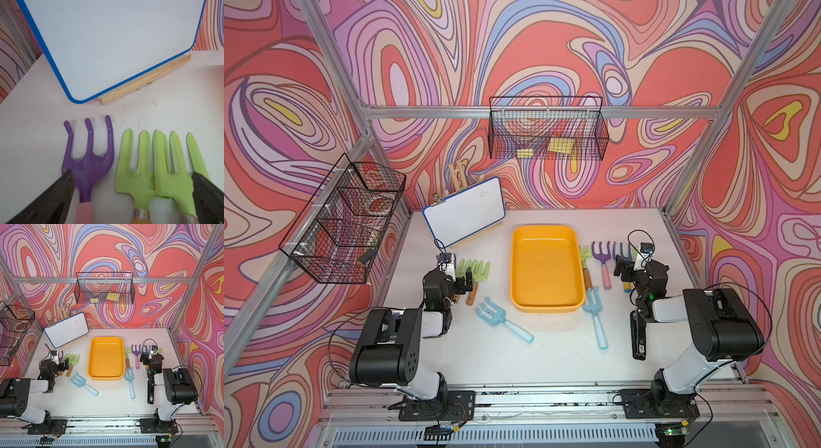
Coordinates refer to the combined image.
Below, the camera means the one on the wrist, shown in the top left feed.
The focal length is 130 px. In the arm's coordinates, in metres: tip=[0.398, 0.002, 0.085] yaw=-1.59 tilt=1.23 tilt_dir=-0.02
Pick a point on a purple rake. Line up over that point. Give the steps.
Purple rake: pixel (88, 166)
Going straight down, the gripper lands at: (131, 201)
Error right in the picture ~ -0.058 m
Error up in the picture ~ 0.036 m
Picture right, in the arm's axes = (cos(yaw), sin(yaw)) = (cos(-1.59), sin(-1.59)) = (-0.019, -1.000)
Picture up, in the arm's axes = (-sin(yaw), cos(yaw)) = (1.000, -0.019)
Move = error right * picture right + error up * picture up = -0.058 * (-0.019, -1.000) + 0.036 * (1.000, -0.019) = (0.037, 0.057) m
Target = tip + move = (0.398, 0.002) + (0.037, 0.057) = (0.435, 0.059) m
Distance to move = sqrt(0.037**2 + 0.057**2) = 0.068 m
Lined up before moving (within 0.02 m)? 0.068 >= 0.02, so no
